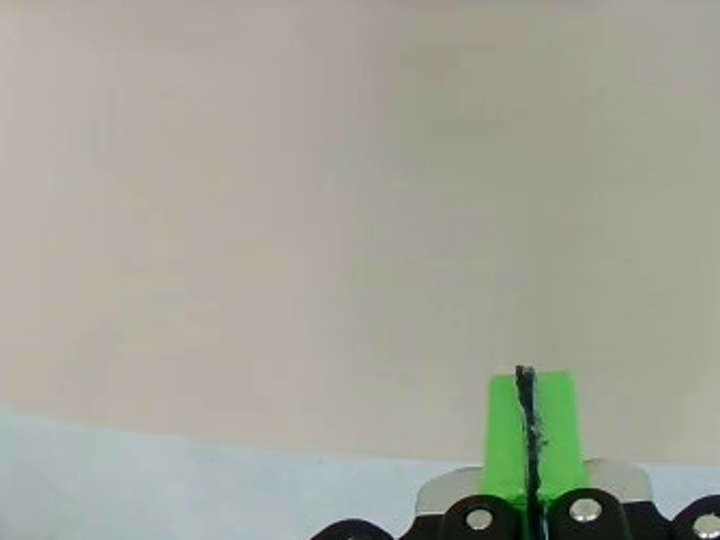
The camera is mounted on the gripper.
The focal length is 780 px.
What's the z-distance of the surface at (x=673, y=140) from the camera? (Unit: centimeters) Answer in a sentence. The surface at (x=673, y=140) is at a depth of 38.0 cm.
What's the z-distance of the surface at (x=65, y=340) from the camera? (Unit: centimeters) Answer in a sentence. The surface at (x=65, y=340) is at a depth of 50.3 cm.
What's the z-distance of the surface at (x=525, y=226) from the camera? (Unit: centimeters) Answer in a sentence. The surface at (x=525, y=226) is at a depth of 41.7 cm.
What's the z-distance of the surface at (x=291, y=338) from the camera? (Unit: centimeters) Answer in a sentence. The surface at (x=291, y=338) is at a depth of 47.6 cm.
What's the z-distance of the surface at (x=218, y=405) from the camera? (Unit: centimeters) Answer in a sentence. The surface at (x=218, y=405) is at a depth of 51.4 cm.
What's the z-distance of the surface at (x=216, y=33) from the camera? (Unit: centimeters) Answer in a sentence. The surface at (x=216, y=33) is at a depth of 38.1 cm.
